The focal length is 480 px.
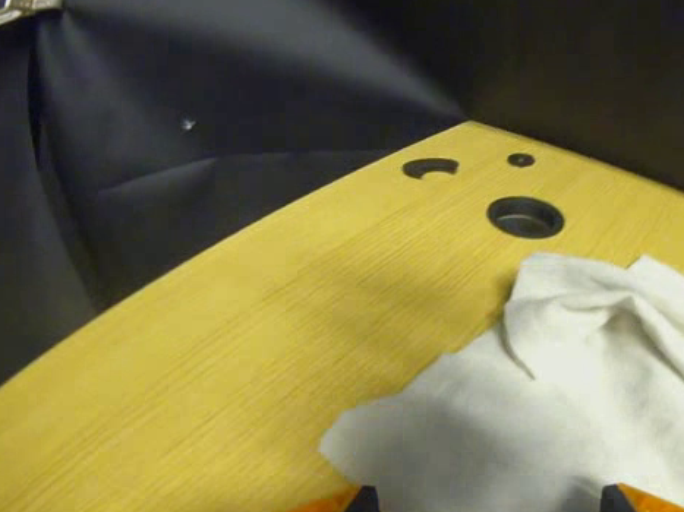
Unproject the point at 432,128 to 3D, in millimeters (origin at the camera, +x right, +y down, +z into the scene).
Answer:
(93, -161, 495)

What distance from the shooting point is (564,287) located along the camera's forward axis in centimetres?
21.0

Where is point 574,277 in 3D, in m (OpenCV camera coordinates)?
(0.115, 0.011, 0.211)

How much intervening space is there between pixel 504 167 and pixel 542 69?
10.4 cm

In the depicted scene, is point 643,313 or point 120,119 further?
point 120,119

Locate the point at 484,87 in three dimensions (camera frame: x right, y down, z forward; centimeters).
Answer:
(12.3, -18.5, 40.5)

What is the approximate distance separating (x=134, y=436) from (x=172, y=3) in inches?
19.09

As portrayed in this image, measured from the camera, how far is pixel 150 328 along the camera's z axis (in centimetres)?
26.0

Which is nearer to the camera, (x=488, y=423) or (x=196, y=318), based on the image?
(x=488, y=423)

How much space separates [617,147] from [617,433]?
0.979 ft

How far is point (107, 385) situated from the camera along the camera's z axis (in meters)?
0.23

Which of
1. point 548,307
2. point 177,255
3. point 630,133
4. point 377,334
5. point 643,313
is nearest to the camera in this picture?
point 643,313

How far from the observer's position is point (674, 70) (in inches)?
9.72

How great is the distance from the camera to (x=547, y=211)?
0.32 m

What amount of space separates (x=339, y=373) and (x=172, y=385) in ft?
0.29

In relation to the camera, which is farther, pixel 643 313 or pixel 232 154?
pixel 232 154

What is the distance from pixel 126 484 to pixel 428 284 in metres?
0.20

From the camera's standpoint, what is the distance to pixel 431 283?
0.27 metres

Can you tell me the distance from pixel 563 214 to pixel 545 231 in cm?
3.2

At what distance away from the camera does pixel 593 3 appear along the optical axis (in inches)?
10.10

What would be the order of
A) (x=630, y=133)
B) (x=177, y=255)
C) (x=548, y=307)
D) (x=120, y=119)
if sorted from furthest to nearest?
(x=177, y=255) → (x=120, y=119) → (x=630, y=133) → (x=548, y=307)

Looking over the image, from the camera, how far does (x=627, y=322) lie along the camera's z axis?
0.19 metres

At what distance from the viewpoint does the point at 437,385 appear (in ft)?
0.65
